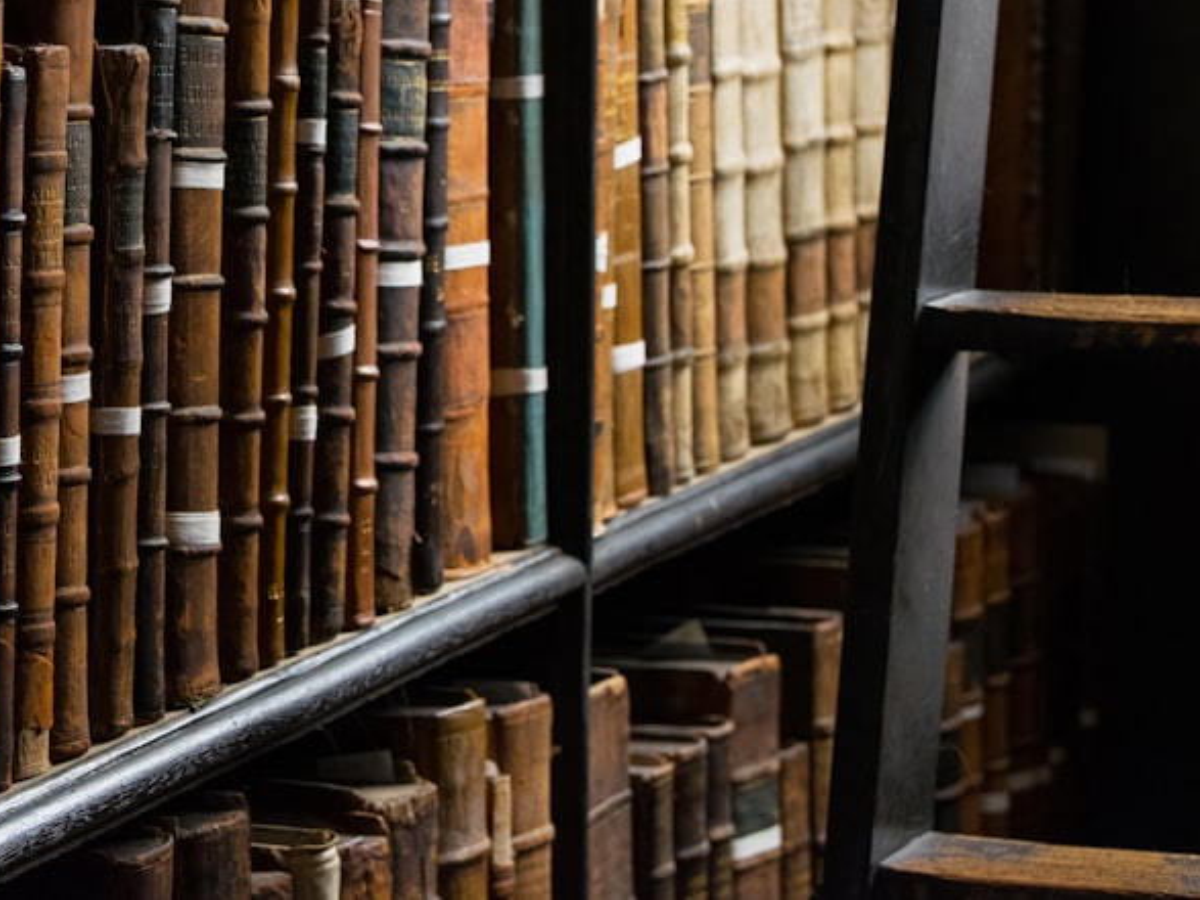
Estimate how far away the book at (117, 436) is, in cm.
220.5
